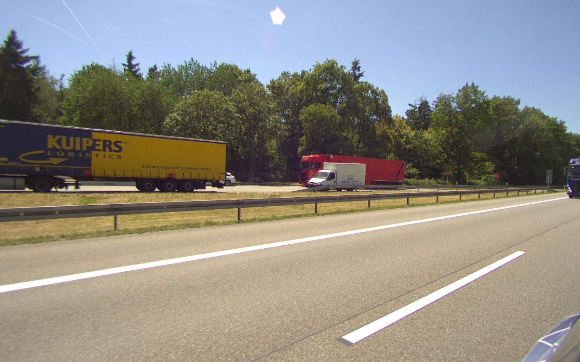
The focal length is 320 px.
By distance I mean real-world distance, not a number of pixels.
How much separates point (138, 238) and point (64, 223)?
6.65 m

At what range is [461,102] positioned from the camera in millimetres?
71614

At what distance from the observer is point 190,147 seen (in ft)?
77.0

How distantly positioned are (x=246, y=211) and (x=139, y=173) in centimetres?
904

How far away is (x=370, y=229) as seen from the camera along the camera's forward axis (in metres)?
9.39

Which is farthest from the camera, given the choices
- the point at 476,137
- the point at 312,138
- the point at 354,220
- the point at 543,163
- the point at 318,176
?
the point at 543,163

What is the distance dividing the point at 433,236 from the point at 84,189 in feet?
73.4

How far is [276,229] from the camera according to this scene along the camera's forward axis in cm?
931

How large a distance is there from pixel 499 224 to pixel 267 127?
118ft

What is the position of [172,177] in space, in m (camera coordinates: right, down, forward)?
(-8.51, -0.24, 23.38)

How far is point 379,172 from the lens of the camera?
44.2 meters

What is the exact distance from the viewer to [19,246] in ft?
22.2

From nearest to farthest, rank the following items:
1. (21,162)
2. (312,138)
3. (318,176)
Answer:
(21,162)
(318,176)
(312,138)

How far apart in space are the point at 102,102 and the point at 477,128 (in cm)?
6925

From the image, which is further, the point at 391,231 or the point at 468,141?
the point at 468,141

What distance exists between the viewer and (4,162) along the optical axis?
58.9ft

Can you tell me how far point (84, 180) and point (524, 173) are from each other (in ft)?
290

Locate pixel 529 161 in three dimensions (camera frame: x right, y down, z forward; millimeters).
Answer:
(56656, -4419, 76491)

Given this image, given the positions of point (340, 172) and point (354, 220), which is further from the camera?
point (340, 172)

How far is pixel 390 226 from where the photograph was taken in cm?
997

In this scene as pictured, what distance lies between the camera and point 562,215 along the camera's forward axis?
45.3 ft

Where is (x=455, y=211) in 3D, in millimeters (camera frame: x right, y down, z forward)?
(7604, 1364, 14870)

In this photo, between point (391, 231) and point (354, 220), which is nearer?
point (391, 231)
